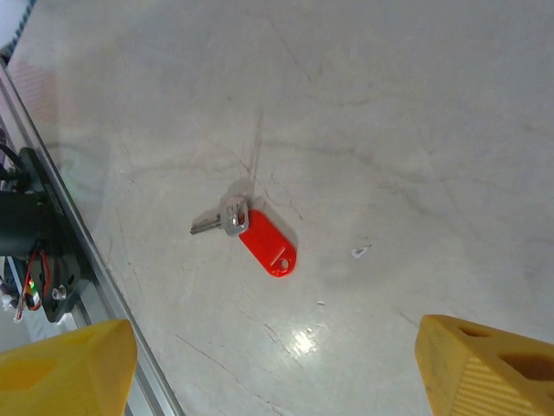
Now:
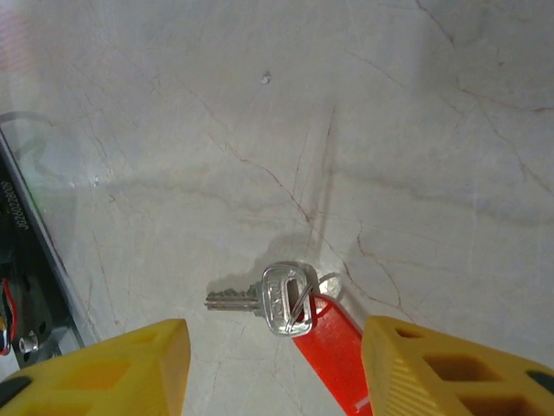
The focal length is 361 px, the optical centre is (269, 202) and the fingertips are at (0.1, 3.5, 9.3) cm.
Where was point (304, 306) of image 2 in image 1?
[244, 215]
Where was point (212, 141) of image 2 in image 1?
[197, 137]
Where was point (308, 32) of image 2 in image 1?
[249, 78]
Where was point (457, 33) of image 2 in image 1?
[311, 75]
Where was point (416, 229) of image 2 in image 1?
[297, 166]
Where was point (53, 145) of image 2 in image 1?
[90, 154]
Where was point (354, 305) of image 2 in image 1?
[270, 211]
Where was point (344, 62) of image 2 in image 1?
[265, 91]
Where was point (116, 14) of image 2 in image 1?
[143, 71]
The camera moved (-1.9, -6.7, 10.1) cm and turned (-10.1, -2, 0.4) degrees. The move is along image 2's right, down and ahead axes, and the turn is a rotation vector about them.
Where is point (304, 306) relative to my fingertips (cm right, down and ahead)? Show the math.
Match in image 1: (244, 215)
Lens distortion: small
Corrected for the turn = (244, 215) rotated by (10.1, 2, -0.4) degrees = (256, 151)
Shift in y = 151 − 306 = -155 px
Pixels from centre = 151 − 202 = -51 px
Depth = (focal length × move down − pixels from centre × move ahead) ÷ shift = (361 × (-6.7) − (-51) × 10.1) ÷ (-155) = (-2418.7 − (-515.1)) ÷ (-155) = -1903.6 ÷ (-155) = 12.3 cm
Right of the camera = (x − centre x) × depth ÷ focal length = (304 − 269) × 12.3 ÷ 361 = 1.2 cm
Down from the camera = (y − centre y) × depth ÷ focal length = (306 − 202) × 12.3 ÷ 361 = 3.5 cm
From the fingertips = (right, down, depth) − fingertips = (1.2, 3.5, 12.3) − (0.1, 3.5, 9.3) = (1.1, 0.0, 3.0) cm
Between the fingers? no
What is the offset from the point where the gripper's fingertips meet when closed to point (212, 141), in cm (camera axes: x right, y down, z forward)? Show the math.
Match in image 1: (197, 137)
Lens distortion: small
Corrected for the turn = (197, 137) rotated by (10.1, 2, -0.4) degrees = (206, 70)
Shift in y = 70 − 141 = -71 px
Pixels from centre = 70 − 202 = -132 px
Depth = (focal length × move down − pixels from centre × move ahead) ÷ shift = (361 × (-6.7) − (-132) × 10.1) ÷ (-71) = (-2418.7 − (-1333.2)) ÷ (-71) = -1085.5 ÷ (-71) = 15.3 cm
Right of the camera = (x − centre x) × depth ÷ focal length = (212 − 269) × 15.3 ÷ 361 = -2.4 cm
Down from the camera = (y − centre y) × depth ÷ focal length = (141 − 202) × 15.3 ÷ 361 = -2.6 cm
From the fingertips = (right, down, depth) − fingertips = (-2.4, -2.6, 15.3) − (0.1, 3.5, 9.3) = (-2.5, -6.1, 6.0) cm
Between the fingers? no
